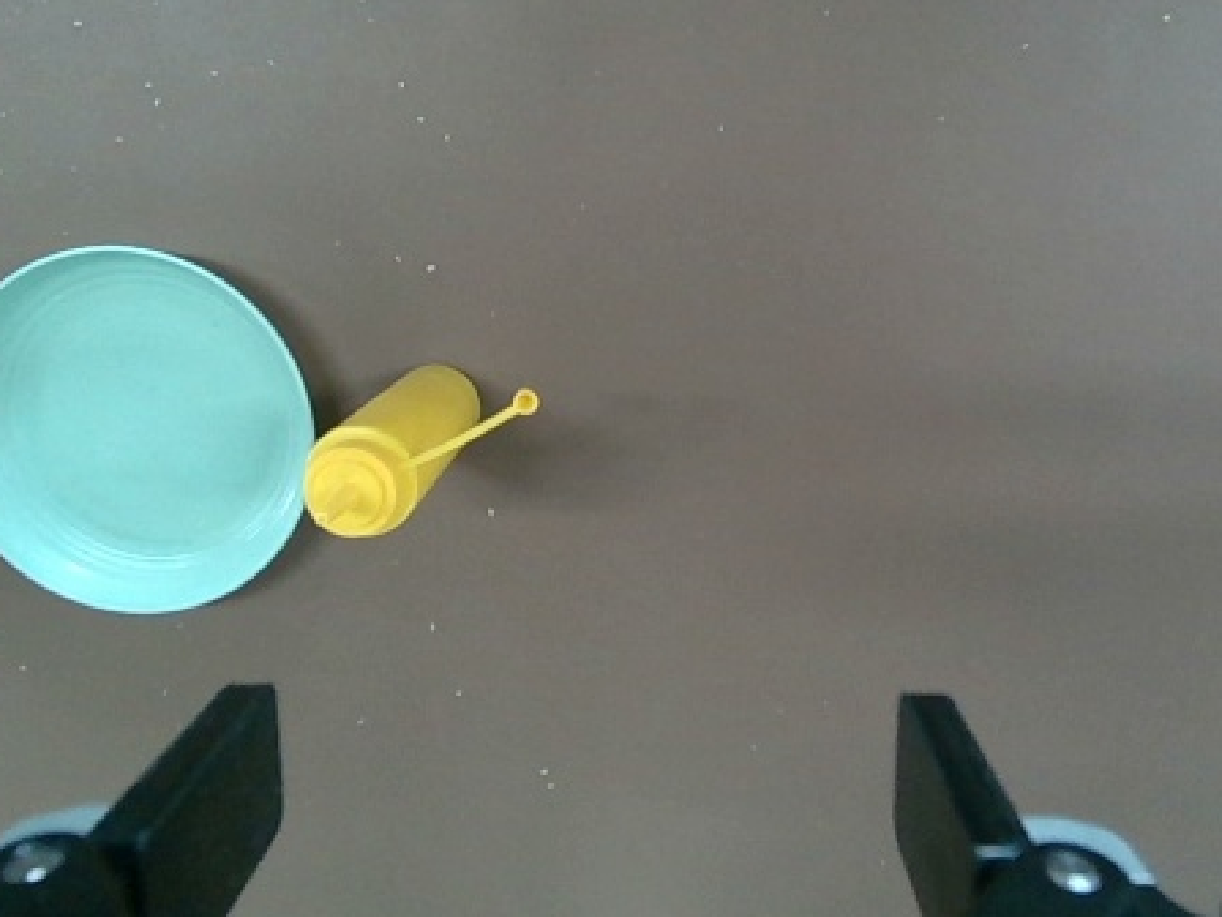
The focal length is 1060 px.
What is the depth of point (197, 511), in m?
0.57
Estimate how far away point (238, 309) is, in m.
0.55
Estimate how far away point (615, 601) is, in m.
0.58
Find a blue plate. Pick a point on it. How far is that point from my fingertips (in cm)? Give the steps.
Where the fingertips would meet: at (597, 716), depth: about 16.4 cm
Blue plate: at (124, 402), depth: about 56.6 cm
Forward = object depth - fingertip depth = 56.6 - 16.4 = 40.2 cm
Right of the fingertips: about -28.2 cm
Down from the fingertips: about -2.2 cm
Straight-line distance = sqrt(forward^2 + right^2 + down^2) = sqrt(40.2^2 + (-28.2)^2 + (-2.2)^2) = 49.2 cm
